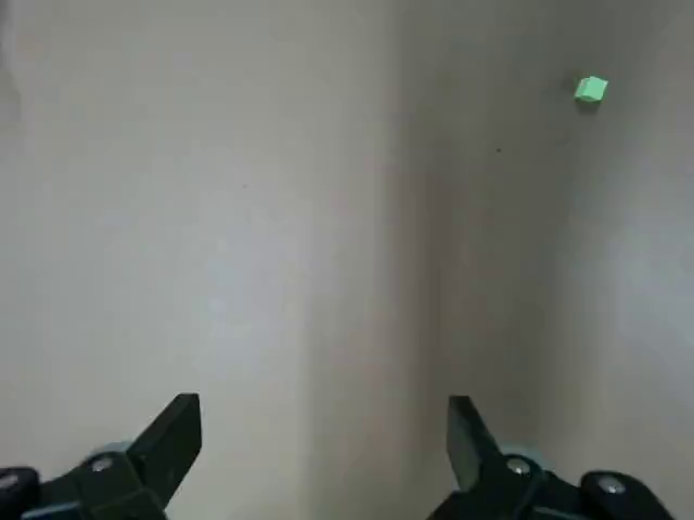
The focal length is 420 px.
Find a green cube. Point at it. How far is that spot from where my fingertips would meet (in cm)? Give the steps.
Where the fingertips would meet: at (326, 402), depth ≈ 15.6 cm
Green cube: at (591, 87), depth ≈ 45.8 cm
Forward = object depth - fingertip depth = 45.8 - 15.6 = 30.2 cm
Right of the fingertips ≈ 27.5 cm
Down from the fingertips ≈ -24.7 cm
Total distance = √(forward² + right² + down²) = √(30.2² + 27.5² + (-24.7)²) = 47.7 cm
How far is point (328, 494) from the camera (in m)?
0.60
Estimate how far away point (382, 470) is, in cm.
59.5
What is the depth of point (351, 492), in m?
0.60
